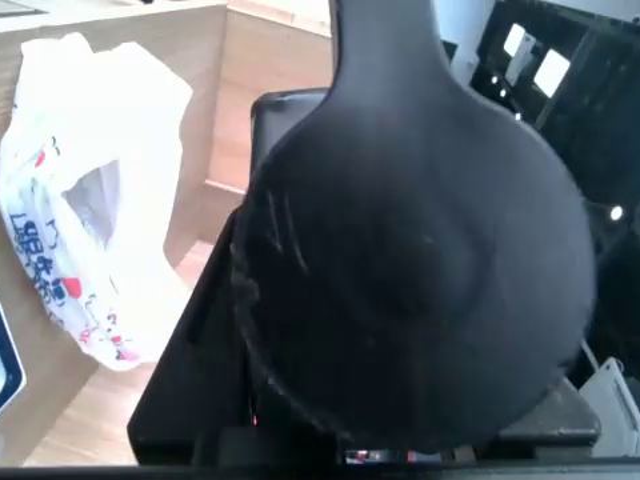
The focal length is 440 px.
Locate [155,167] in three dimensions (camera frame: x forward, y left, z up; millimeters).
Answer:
(467, 181, 80)

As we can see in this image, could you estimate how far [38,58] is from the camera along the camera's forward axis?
31.4cm

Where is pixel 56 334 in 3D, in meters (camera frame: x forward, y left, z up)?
(0.488, 0.308, -0.110)

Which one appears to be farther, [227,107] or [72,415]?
[227,107]

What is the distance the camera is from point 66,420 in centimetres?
55.4

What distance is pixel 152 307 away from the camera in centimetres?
55.1

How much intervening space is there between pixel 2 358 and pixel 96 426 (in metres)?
0.301

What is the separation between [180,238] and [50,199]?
0.530 metres

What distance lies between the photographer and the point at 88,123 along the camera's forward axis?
0.314 m

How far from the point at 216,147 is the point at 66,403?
1.672 ft

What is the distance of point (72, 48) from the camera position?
0.316 m

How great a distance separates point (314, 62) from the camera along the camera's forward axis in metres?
0.739

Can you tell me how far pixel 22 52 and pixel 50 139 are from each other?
7.8cm

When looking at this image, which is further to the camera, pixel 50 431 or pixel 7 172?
pixel 50 431

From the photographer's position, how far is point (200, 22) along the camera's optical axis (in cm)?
62.4

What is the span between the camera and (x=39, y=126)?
0.304 meters
